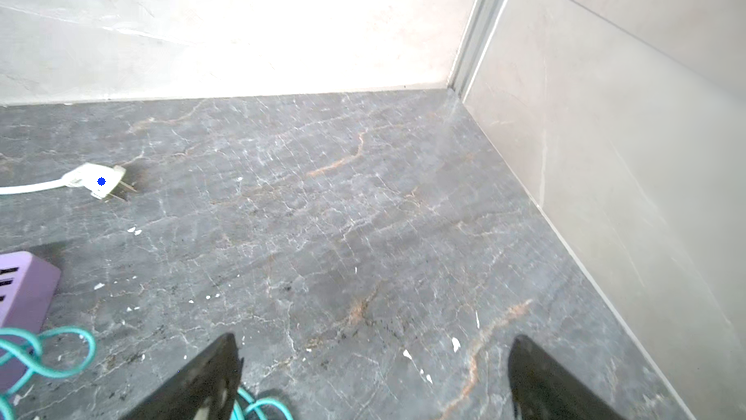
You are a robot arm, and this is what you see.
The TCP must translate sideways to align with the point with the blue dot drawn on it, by 26.5 centimeters left.
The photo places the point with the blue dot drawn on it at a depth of 26.8 centimeters.
